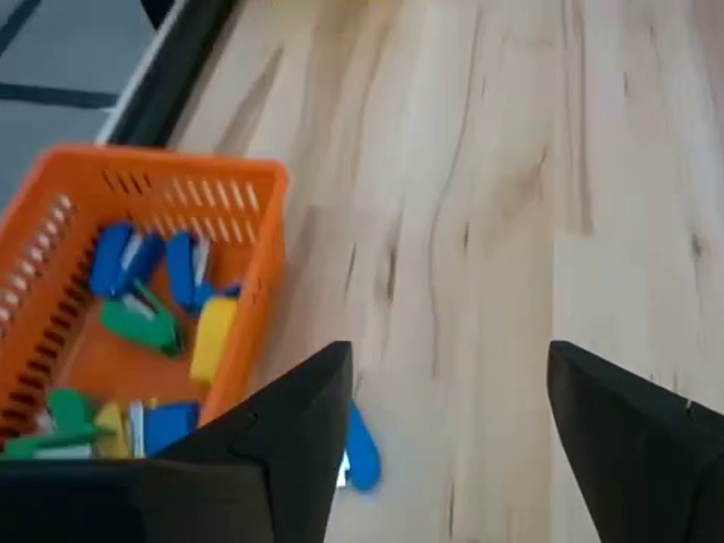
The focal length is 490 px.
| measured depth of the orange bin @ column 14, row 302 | 21.9 cm |
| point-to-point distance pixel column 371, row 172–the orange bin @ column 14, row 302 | 17.7 cm |
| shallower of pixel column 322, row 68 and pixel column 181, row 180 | pixel column 181, row 180 |
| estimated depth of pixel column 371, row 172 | 27.7 cm |
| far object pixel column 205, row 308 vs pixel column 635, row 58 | pixel column 635, row 58 |
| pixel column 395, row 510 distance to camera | 19.5 cm |
